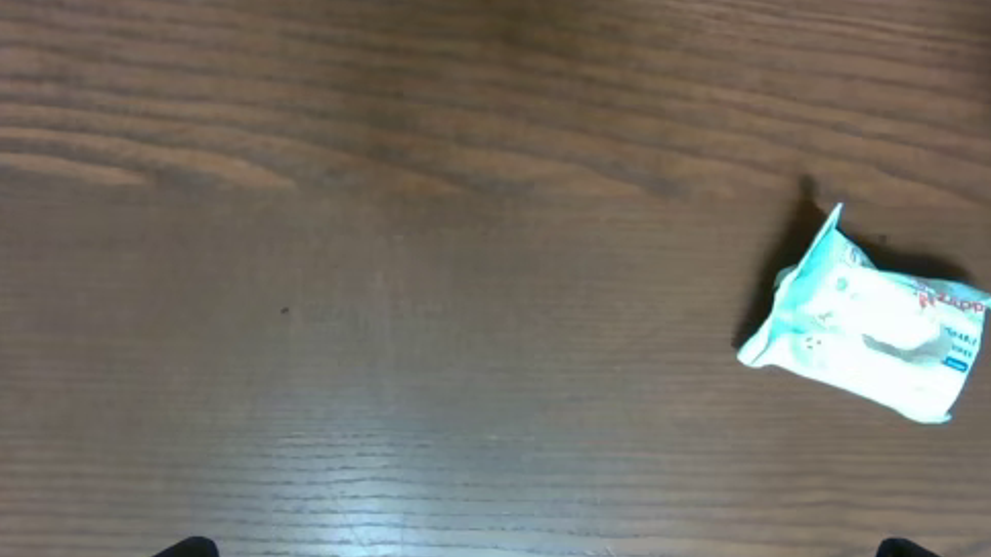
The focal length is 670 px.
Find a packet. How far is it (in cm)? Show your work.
Location: (873, 330)
Opposite edges: (778, 276), (966, 377)
Apparent size = sqrt((966 - 778)^2 + (377 - 276)^2) = 213 px
Real size ≈ 10.5 cm
Distance = focal length * real size / apparent size = 670 * 10.5 / 213 = 33.0 cm
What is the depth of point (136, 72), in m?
0.284
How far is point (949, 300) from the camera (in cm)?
30.7
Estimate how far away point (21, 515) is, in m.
0.286
